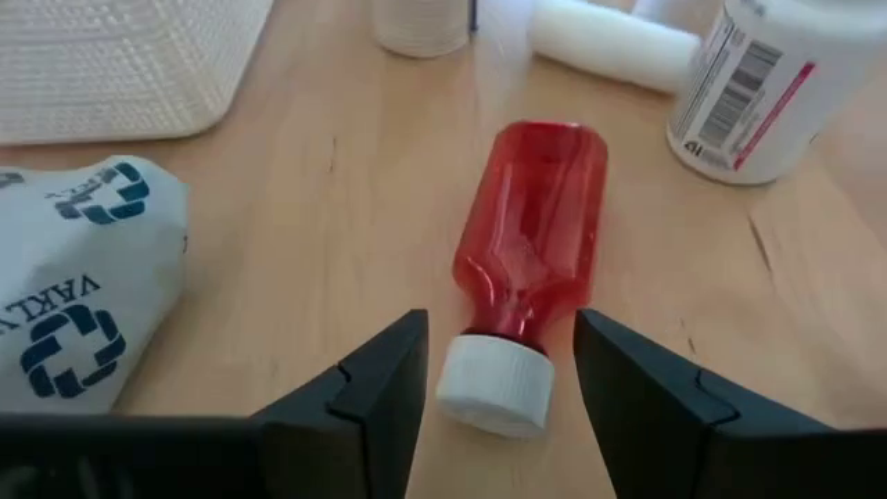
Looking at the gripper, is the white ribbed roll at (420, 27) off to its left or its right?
It's left for the white ribbed roll at (420, 27).
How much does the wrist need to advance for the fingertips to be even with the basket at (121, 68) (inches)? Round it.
Roughly 3 inches.
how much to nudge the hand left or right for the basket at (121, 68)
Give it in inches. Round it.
5 inches left, roughly.
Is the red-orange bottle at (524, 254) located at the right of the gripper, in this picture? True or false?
True
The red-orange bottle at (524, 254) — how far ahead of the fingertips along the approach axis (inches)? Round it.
About 1 inch.
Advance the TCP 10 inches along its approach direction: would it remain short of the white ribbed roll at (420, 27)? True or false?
False
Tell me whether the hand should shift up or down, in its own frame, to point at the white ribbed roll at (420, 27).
It's up in the gripper's frame.
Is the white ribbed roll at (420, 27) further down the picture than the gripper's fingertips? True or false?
False.
